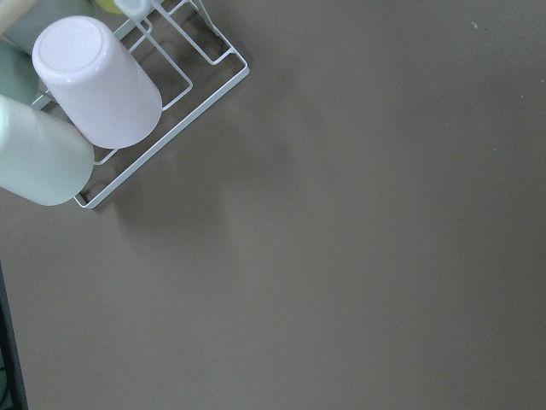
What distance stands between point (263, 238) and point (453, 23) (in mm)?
288

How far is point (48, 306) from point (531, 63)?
1.803 ft

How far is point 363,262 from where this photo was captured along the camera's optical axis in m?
0.385

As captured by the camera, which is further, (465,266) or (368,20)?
(368,20)

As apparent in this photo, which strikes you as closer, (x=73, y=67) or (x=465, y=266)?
(x=73, y=67)

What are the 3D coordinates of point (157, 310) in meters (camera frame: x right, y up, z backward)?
(-0.119, -0.105, -0.406)

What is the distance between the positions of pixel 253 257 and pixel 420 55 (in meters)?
0.263

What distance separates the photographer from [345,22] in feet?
1.345

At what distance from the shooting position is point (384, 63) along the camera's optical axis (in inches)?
15.79

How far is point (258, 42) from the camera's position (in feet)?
1.377

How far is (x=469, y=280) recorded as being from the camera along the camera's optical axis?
14.63 inches

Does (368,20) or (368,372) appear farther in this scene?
(368,20)

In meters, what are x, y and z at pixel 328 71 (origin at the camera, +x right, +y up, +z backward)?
(0.057, 0.140, -0.407)

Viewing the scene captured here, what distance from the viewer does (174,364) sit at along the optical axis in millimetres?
399

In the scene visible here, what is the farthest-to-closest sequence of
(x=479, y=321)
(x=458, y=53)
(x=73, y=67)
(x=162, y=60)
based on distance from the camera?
(x=162, y=60) > (x=458, y=53) > (x=479, y=321) > (x=73, y=67)

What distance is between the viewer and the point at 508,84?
38.4 cm

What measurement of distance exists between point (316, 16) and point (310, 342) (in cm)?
33.2

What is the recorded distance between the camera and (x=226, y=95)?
41.9 cm

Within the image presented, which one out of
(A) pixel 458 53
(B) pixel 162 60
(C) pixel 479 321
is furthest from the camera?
(B) pixel 162 60

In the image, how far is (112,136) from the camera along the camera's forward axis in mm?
318

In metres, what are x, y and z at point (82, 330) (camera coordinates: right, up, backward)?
(-0.200, -0.128, -0.414)

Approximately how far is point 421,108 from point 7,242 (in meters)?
0.461

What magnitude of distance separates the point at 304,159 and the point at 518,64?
0.741ft
